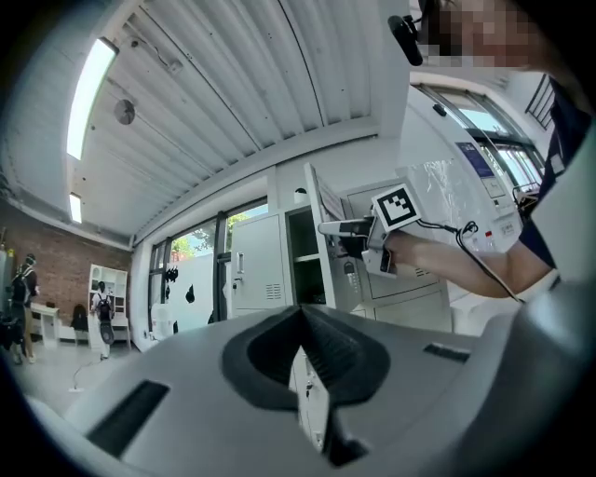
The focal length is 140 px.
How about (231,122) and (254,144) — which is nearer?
(231,122)

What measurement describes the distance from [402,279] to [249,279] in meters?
0.615

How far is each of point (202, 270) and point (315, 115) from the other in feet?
7.677

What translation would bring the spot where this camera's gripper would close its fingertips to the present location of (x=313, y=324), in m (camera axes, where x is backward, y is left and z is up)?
(0.019, -0.003, -0.008)

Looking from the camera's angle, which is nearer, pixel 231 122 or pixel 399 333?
pixel 399 333

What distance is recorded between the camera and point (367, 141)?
1.113m

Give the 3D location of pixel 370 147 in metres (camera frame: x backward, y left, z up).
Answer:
(-1.086, -0.668, 0.850)

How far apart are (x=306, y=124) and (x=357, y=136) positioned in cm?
50.3

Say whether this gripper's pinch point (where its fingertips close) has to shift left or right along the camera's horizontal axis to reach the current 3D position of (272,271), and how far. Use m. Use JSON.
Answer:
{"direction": "left", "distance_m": 0.117}

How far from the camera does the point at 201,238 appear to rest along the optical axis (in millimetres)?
1978

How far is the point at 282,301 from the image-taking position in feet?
1.721

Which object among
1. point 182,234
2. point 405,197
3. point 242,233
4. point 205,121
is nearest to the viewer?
point 405,197

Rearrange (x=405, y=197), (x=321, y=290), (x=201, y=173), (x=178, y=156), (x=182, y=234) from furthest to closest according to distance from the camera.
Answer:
(x=182, y=234) → (x=201, y=173) → (x=178, y=156) → (x=321, y=290) → (x=405, y=197)

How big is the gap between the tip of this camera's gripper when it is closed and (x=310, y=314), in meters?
0.016

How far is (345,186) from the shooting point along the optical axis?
3.516 feet

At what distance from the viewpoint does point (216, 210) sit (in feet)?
5.891

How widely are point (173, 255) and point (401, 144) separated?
150.14 inches

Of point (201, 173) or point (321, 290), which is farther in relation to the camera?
point (201, 173)

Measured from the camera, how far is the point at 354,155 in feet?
3.674

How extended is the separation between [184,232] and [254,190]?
5.792 feet

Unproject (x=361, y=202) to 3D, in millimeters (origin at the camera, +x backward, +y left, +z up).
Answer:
(-532, -258, 148)

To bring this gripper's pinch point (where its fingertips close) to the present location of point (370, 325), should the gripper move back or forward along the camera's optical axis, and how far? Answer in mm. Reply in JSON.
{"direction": "back", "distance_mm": 39}

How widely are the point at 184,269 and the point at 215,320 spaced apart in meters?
1.145

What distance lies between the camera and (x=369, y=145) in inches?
43.09

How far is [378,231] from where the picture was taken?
0.211m

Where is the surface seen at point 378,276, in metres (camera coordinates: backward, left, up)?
(-0.438, -0.278, -0.129)

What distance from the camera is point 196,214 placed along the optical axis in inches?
71.29
